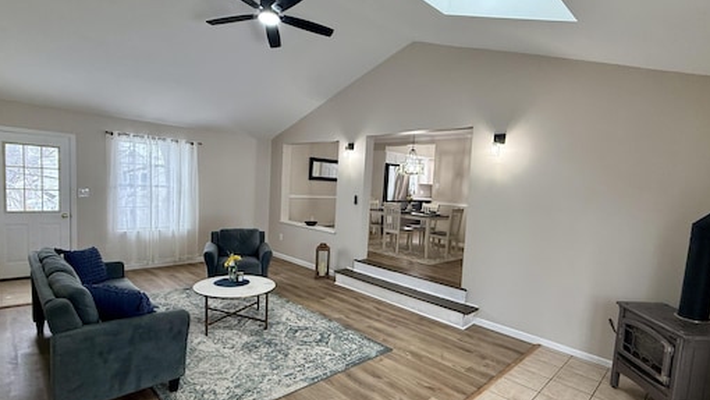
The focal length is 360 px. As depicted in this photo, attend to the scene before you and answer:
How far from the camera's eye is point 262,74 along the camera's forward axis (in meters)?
4.92

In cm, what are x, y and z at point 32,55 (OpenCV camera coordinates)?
(-340, -151, 382)

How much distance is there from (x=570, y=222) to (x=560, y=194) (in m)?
0.28

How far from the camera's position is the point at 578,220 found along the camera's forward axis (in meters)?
3.45

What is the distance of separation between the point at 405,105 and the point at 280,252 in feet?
12.6

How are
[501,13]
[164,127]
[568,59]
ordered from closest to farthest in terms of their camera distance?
[501,13] < [568,59] < [164,127]

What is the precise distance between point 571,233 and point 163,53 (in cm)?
470

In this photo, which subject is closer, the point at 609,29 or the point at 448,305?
the point at 609,29

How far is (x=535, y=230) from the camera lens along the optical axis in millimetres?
3719

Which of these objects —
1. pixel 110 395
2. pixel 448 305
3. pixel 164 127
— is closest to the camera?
pixel 110 395

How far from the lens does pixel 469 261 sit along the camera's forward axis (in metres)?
4.22

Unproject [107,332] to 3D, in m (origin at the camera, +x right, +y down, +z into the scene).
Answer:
(-1.51, 0.81, 2.15)

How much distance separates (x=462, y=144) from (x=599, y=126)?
4.52 meters

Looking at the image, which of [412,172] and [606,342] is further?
[412,172]

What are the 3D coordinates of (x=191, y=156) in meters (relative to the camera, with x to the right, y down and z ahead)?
(-2.87, -0.74, 6.32)

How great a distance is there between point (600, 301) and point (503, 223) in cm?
113

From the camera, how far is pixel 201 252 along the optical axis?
6671 mm

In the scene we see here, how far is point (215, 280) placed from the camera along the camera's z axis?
378 centimetres

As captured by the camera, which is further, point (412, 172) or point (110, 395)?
point (412, 172)

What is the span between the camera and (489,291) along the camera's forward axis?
13.3ft

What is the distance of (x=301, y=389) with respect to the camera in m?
2.64

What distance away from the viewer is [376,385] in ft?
9.03

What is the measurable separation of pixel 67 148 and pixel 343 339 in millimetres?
4913
